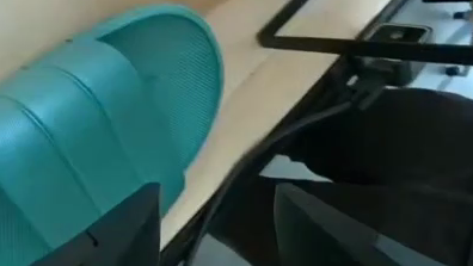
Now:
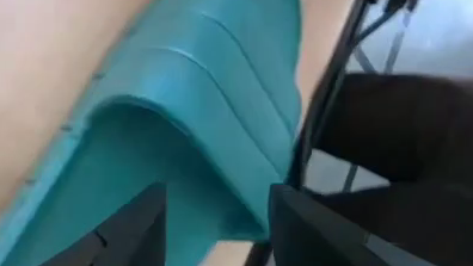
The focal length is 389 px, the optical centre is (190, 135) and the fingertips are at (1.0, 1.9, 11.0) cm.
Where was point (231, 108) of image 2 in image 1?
[80, 187]
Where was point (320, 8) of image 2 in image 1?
[269, 84]
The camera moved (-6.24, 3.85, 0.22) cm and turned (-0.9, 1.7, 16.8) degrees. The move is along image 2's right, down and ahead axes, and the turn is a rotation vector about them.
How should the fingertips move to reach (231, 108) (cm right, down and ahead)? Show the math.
Match in image 1: (80, 187)
Lens distortion: small
With the camera's turn undone = (80, 187) rotated by (0.9, -1.7, -16.8) degrees = (87, 213)
Parallax in x = 87 − 231 = -144 px
Pixels from centre = 87 − 190 = -103 px
Depth = (focal length × move right − pixels from centre × move ahead) / parallax = (389 × (-6.24) − (-103) × 0.22) / (-144) = (-2427.36 − (-22.66)) / (-144) = -2404.7 / (-144) = 16.7 cm
Right of the camera = (x − centre x) × depth / focal length = (231 − 190) × 16.7 / 389 = 1.8 cm
Down from the camera = (y − centre y) × depth / focal length = (108 − 135) × 16.7 / 389 = -1.2 cm
Offset = (right, down, depth) − fingertips = (1.8, -1.2, 16.7) − (1.0, 1.9, 11.0) = (0.8, -3.1, 5.7) cm
Between the fingers? no
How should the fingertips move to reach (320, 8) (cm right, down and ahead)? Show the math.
Match in image 1: (269, 84)
Lens distortion: small
With the camera's turn undone = (269, 84) rotated by (0.9, -1.7, -16.8) degrees = (238, 59)
Parallax in x = 238 − 320 = -82 px
Pixels from centre = 238 − 190 = 48 px
Depth = (focal length × move right − pixels from centre × move ahead) / parallax = (389 × (-6.24) − 48 × 0.22) / (-82) = (-2427.36 − 10.56) / (-82) = -2437.92 / (-82) = 29.7 cm
Right of the camera ≈ 10.1 cm
Down from the camera ≈ -9.8 cm
Offset = (right, down, depth) − fingertips = (10.1, -9.8, 29.7) − (1.0, 1.9, 11.0) = (9.1, -11.7, 18.7) cm
Between the fingers? no
